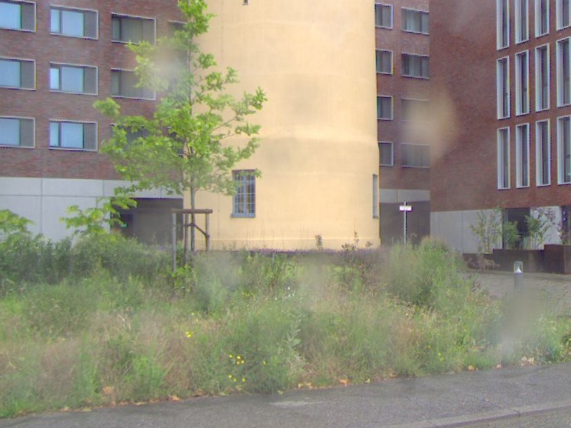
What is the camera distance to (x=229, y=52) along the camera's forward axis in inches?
1202

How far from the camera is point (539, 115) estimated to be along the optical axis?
33.3 metres

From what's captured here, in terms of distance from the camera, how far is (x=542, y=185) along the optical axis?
1309 inches

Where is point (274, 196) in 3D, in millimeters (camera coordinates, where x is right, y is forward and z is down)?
(-405, 29713, -684)

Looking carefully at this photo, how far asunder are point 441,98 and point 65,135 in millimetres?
20911

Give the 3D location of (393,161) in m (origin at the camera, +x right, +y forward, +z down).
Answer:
(7.43, 49.52, -3.46)

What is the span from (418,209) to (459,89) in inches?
297

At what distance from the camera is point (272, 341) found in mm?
8023

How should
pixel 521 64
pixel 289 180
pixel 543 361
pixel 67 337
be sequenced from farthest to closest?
pixel 521 64
pixel 289 180
pixel 543 361
pixel 67 337

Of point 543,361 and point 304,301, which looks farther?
point 543,361

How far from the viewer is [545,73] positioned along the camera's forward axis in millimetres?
33092

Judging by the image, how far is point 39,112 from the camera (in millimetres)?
40081

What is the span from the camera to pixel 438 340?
882 centimetres

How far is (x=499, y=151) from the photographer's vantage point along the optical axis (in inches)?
1428

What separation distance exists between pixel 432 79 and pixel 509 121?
7.08 metres

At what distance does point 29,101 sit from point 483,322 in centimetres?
3508

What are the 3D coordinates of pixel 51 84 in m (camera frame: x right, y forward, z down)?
(-12.68, 40.56, -6.82)

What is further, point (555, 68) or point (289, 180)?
point (555, 68)

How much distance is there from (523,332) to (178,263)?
704 centimetres

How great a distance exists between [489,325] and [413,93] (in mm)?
42028

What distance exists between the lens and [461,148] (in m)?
38.6

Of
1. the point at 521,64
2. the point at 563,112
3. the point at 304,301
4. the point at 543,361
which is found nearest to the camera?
the point at 304,301

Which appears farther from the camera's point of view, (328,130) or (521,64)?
(521,64)
